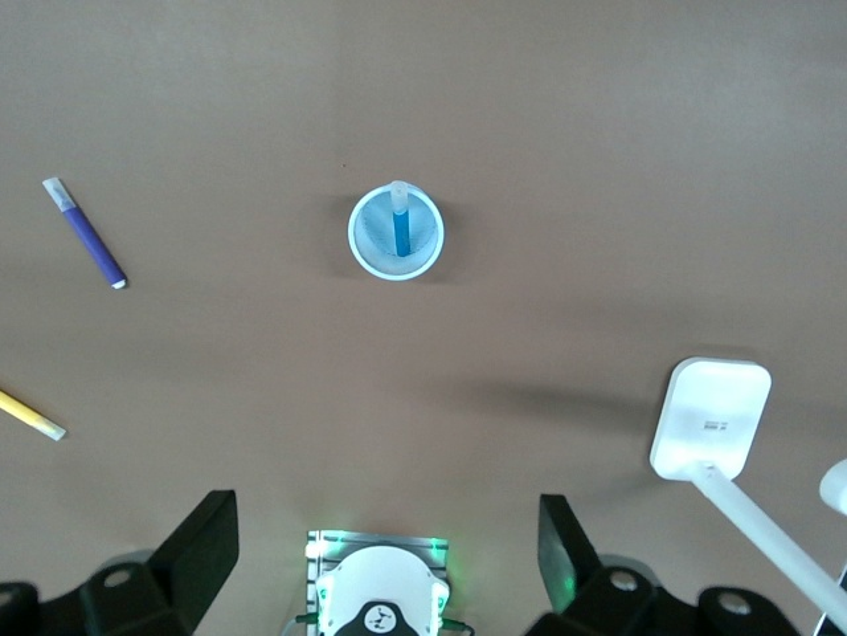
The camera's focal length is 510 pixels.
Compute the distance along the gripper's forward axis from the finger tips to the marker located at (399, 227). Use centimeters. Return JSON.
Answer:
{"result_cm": 38.4}
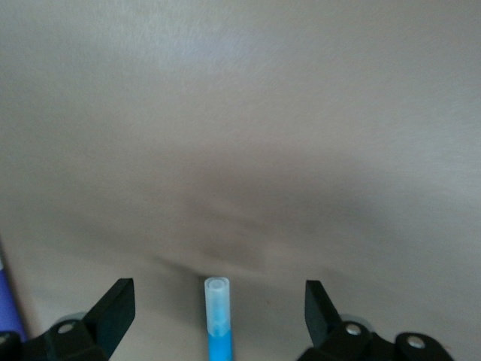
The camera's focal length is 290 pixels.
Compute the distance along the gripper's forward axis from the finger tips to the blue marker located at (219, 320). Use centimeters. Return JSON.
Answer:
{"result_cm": 1.8}
